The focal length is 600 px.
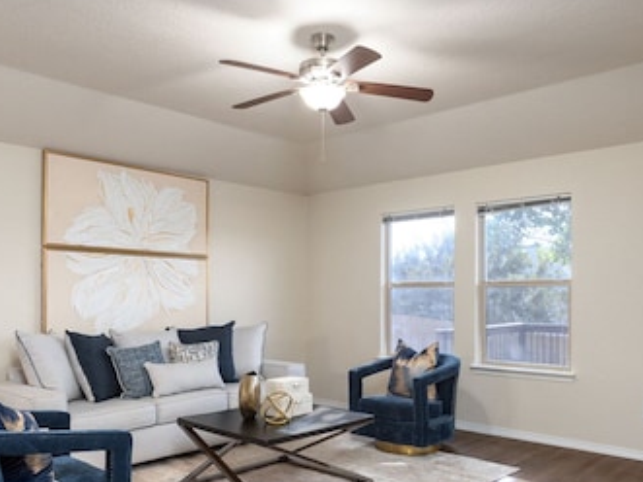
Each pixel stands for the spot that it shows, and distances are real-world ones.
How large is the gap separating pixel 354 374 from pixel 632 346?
228cm

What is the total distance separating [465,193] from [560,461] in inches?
100

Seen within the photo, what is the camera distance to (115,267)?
541 cm

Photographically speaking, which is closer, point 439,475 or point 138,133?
point 439,475

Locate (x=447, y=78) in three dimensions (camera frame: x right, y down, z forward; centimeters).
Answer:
(91, -114, 433)

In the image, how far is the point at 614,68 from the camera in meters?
4.04

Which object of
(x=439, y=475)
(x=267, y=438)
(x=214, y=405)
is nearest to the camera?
(x=267, y=438)

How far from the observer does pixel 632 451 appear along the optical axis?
4.36m

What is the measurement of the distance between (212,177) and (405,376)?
9.20 feet

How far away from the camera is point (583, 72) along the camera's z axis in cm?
413

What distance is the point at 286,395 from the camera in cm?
372

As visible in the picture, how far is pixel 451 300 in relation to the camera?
18.9 feet

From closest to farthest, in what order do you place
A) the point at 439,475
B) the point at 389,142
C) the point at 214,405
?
the point at 439,475 < the point at 214,405 < the point at 389,142

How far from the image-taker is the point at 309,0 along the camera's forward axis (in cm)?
326

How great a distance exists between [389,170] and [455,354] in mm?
1951

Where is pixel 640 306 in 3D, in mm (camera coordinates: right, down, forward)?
(2500, 510, 4462)

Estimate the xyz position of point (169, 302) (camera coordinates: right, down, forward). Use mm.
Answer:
(-1399, 594, 5748)

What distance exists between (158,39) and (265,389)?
222 centimetres

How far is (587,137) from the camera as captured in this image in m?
4.69

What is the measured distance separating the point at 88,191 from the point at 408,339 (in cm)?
329

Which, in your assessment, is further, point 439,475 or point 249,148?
point 249,148

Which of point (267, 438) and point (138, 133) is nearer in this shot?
point (267, 438)

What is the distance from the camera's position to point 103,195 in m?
5.40
